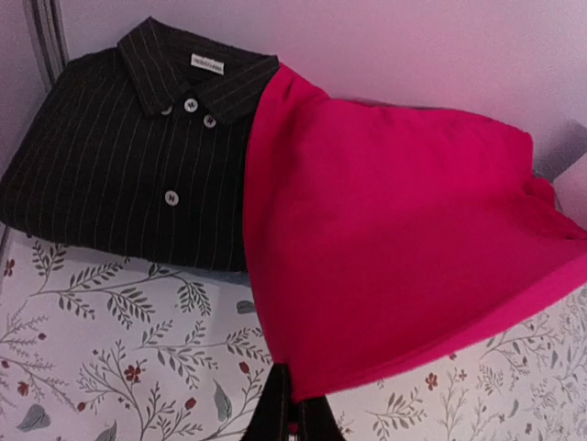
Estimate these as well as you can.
The distance from the camera to the point at (22, 168) is 17 centimetres.
The point at (54, 347) has a depth from the camera of 18 centimetres.
The point at (39, 119) appears at a camera distance of 20 centimetres.
The point at (474, 29) lies at roughly 29 centimetres from the camera.
The depth of the point at (235, 277) is 25 centimetres.
